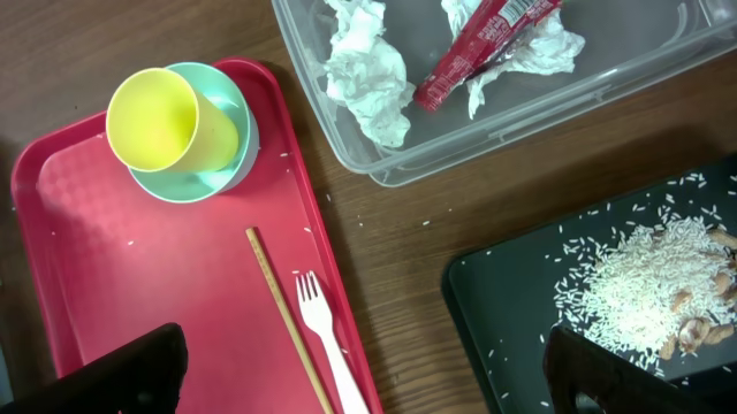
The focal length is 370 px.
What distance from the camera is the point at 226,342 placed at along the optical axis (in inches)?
13.64

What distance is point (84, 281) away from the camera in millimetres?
372

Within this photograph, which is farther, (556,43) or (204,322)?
(204,322)

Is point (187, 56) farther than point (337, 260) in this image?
Yes

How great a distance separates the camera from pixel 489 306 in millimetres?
313

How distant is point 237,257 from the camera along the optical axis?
348mm

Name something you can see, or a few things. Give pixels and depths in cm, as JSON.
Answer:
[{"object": "red sachet", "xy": [484, 46], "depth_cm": 29.1}]

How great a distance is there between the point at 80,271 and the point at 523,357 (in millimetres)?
428

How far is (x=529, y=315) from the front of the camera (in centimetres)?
30.8

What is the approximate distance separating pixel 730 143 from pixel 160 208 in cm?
49.5

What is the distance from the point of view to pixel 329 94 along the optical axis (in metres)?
0.278

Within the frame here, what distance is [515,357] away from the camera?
30.8cm

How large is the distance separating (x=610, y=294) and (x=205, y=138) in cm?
33.9

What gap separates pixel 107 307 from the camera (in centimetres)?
36.7

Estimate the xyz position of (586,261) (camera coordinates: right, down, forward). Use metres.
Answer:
(0.180, 0.046, 0.302)

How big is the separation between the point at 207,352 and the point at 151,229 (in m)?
0.131

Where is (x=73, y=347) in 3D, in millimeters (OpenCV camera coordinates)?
(-291, 142, 368)

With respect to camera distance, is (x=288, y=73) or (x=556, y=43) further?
(x=288, y=73)
